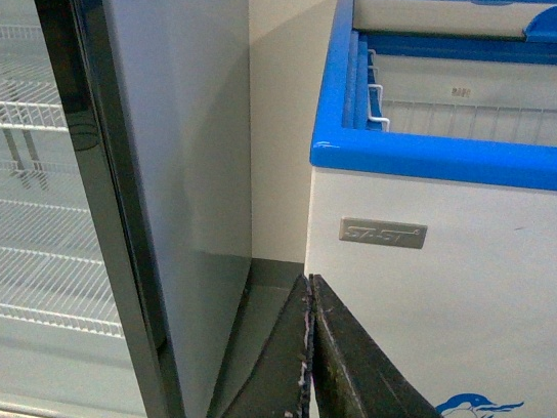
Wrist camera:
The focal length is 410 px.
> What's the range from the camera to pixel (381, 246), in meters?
0.341
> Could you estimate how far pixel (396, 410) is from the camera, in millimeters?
62
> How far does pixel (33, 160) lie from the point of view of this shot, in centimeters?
82.5
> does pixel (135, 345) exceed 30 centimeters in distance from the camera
Yes
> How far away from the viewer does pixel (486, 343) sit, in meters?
0.388
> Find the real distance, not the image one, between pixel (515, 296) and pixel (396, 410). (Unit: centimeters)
34.7
